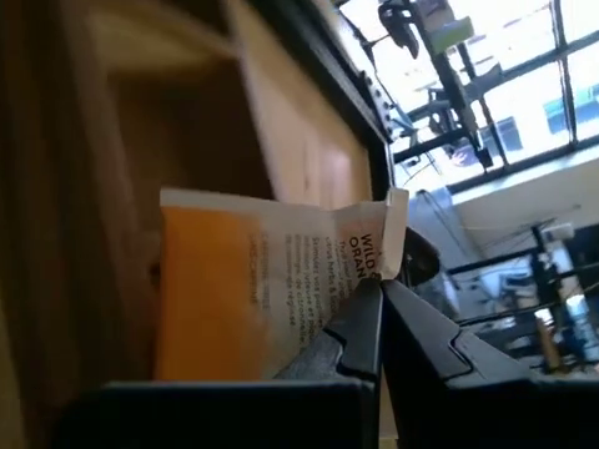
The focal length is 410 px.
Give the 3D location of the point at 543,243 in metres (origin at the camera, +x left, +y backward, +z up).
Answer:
(-1.781, -2.789, -0.141)

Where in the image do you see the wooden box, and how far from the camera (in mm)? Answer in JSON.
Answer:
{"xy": [154, 139], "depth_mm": 164}

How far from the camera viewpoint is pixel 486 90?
12.065 ft

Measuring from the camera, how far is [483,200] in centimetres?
449.8

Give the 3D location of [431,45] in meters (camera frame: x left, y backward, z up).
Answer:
(-0.658, -1.972, 0.895)

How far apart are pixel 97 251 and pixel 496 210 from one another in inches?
195.68

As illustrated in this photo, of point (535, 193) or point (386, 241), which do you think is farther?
point (535, 193)

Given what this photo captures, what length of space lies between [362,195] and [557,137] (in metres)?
4.76

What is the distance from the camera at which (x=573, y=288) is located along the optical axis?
102.02 inches

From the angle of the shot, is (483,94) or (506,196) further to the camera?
(506,196)

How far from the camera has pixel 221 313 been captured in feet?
0.33

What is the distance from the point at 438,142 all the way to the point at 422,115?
76.1 cm

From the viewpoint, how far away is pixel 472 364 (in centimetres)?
5.9

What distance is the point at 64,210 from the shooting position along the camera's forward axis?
0.11 metres

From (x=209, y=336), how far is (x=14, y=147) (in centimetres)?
7.4

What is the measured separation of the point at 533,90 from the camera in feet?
12.30

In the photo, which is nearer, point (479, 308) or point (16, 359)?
point (16, 359)

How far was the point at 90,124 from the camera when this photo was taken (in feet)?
0.34
